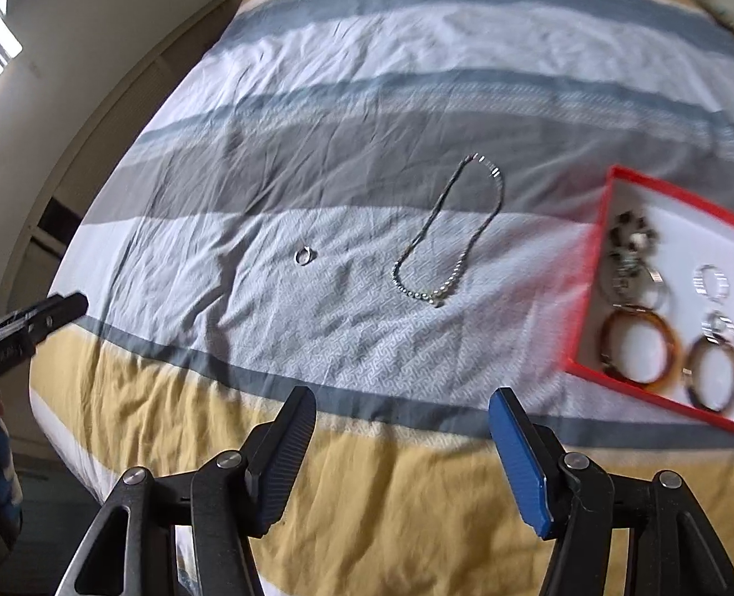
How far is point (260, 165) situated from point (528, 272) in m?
0.363

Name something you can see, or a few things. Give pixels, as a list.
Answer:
- silver necklace [453,236]
- small silver ring [304,256]

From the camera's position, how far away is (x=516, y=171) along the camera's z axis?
1.017 feet

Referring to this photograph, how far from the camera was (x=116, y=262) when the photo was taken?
458 millimetres

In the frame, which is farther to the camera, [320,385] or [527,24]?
[527,24]

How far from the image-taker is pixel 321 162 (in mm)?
394

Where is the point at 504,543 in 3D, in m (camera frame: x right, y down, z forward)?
(0.099, 0.187, 0.195)

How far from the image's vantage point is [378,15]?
56.5 centimetres

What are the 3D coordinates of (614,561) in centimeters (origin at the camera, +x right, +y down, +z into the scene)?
(18.9, 21.2, 15.5)

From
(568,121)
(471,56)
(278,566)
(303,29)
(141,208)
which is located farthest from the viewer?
(303,29)

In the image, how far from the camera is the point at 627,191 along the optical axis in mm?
256

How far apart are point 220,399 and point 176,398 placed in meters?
0.074

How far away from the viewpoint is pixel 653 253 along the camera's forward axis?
23.5 centimetres

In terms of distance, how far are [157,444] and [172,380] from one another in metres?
0.082

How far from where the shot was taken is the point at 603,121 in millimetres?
299

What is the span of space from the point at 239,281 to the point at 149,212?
28.8 centimetres

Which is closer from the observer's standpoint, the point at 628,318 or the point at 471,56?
the point at 628,318

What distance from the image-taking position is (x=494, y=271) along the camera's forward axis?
27.9cm
